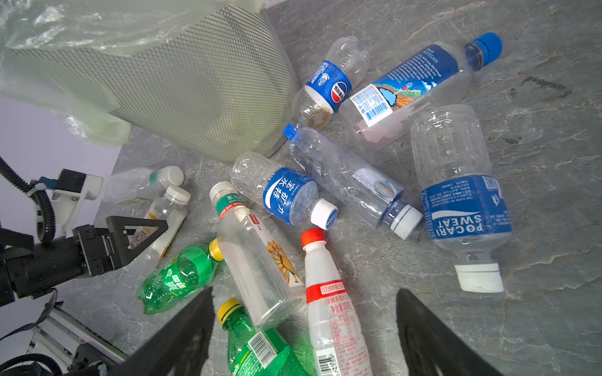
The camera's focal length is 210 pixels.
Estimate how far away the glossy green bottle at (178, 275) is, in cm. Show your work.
Actual size ≈ 5.2 cm
Opposite edges: (169, 261), (190, 292)
Apparent size = √((190 - 169)² + (292 - 261)²) = 37 px
Depth = focal length × actual size / apparent size = 210 × 5.2 / 37 = 29.5 cm
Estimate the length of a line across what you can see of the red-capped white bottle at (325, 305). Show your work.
Actual size ≈ 4.5 cm
Opposite edges: (307, 309), (350, 300)
Apparent size = √((350 - 307)² + (309 - 300)²) = 44 px
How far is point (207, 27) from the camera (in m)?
0.192
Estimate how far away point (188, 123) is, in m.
0.260
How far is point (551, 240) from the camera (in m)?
0.197
